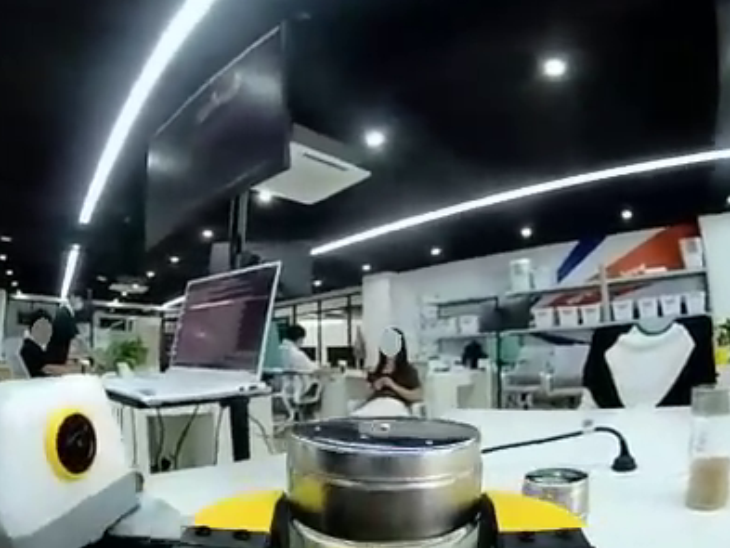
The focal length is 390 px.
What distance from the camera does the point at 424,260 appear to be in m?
6.11

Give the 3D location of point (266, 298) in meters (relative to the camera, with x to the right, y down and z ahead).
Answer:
(-0.190, 0.044, 0.741)

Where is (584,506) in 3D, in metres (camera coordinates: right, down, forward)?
(0.131, 0.136, 0.177)

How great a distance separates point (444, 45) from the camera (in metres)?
2.32

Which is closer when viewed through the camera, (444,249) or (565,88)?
(565,88)

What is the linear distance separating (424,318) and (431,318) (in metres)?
0.11

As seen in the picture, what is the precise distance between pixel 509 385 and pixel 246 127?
13.857 feet

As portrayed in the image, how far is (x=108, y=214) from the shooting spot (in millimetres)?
4179

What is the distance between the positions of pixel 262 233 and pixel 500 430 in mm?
4690

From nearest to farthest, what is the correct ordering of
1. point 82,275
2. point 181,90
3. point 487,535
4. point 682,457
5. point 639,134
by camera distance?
point 487,535
point 682,457
point 181,90
point 639,134
point 82,275

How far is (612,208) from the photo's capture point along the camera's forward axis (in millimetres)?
4482

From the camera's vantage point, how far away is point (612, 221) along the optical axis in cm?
457.5

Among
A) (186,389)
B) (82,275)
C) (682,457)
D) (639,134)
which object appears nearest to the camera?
(682,457)

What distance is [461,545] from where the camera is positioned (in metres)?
0.08

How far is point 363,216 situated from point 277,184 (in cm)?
169.8

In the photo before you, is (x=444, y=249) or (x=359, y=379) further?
(x=444, y=249)

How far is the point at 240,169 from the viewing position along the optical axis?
707 millimetres

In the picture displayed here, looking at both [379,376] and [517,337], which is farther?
[517,337]

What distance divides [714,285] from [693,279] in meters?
0.29

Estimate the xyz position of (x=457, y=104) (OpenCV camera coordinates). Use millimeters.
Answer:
(737, -1406, 2955)

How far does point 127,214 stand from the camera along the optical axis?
4274mm

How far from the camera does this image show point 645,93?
2.39 metres

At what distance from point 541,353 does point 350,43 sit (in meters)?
3.81
